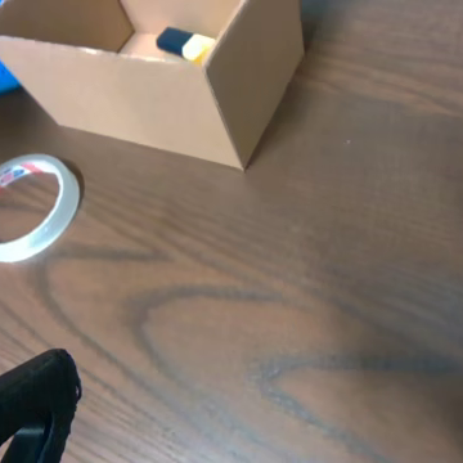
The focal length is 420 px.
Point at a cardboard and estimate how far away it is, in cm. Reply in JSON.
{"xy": [117, 89], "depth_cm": 28.5}
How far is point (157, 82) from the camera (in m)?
0.26
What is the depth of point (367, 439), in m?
0.22
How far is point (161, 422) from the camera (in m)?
0.24
